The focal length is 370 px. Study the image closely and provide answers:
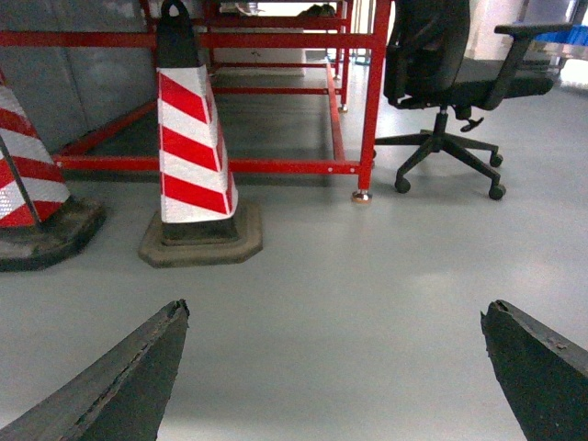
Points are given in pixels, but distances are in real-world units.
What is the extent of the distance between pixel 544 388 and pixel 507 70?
145.5 centimetres

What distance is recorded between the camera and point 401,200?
4.683ft

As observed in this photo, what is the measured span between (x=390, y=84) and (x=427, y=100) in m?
0.16

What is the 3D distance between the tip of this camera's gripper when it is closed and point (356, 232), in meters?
1.14

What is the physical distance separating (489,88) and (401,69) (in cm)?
32.0

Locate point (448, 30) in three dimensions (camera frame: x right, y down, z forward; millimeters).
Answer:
(497, -655, 1214)

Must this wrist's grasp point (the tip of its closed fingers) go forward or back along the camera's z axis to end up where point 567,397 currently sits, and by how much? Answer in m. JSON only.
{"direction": "back", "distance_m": 0.030}

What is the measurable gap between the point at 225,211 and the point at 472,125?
3.281ft

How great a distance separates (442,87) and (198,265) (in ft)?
3.31

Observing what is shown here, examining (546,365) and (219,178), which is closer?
(546,365)

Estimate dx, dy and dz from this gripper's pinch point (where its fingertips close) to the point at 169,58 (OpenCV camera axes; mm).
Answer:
(-331, -443, 808)

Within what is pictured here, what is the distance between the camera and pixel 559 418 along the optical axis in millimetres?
74

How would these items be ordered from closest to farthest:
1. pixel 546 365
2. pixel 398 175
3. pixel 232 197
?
pixel 546 365, pixel 232 197, pixel 398 175

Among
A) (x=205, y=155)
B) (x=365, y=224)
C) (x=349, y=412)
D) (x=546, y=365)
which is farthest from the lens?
(x=365, y=224)

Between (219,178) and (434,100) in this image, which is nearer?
(219,178)

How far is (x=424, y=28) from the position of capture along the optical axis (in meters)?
1.25

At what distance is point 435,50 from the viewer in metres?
1.30

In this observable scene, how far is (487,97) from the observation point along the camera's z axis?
1300 millimetres

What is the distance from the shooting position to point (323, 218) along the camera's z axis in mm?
1312

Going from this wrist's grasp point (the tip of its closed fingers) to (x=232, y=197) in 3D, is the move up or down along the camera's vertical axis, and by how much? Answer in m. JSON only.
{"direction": "up", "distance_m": 0.114}

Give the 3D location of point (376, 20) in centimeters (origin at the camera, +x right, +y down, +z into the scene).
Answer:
(23.2, -62.3, 110.0)

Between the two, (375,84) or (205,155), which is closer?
(205,155)

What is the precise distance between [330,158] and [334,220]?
2.007 feet

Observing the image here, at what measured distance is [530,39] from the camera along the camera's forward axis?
1.19 metres

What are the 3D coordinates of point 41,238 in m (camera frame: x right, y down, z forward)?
(-0.752, 0.032, 1.070)

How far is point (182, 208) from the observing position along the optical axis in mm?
1067

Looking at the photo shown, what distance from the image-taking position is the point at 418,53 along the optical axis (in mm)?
1342
